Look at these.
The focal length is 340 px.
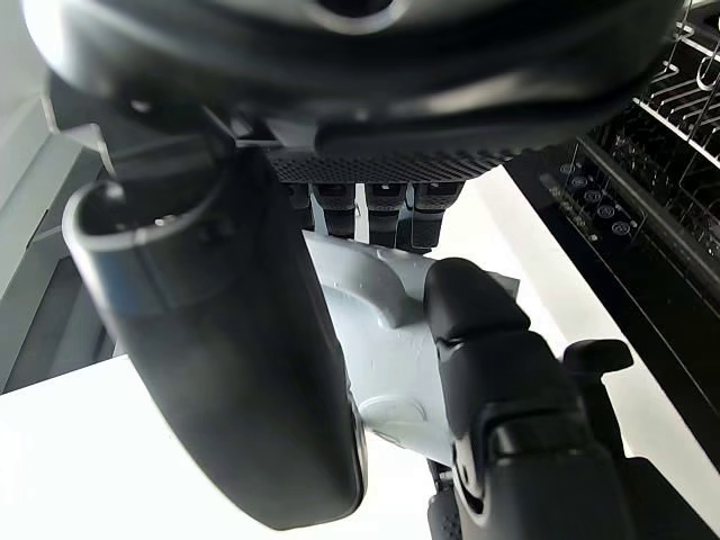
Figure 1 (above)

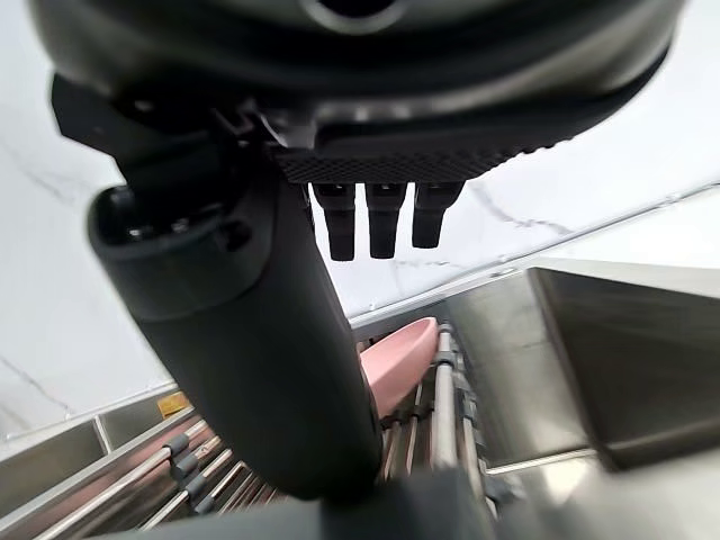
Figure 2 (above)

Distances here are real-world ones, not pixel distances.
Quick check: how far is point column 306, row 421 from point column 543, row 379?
About 33.0 cm.
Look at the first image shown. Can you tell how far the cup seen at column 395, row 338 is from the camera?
About 10.1 cm.
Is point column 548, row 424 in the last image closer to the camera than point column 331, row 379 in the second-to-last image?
No.
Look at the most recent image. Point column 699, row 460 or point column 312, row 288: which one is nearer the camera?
Point column 312, row 288.
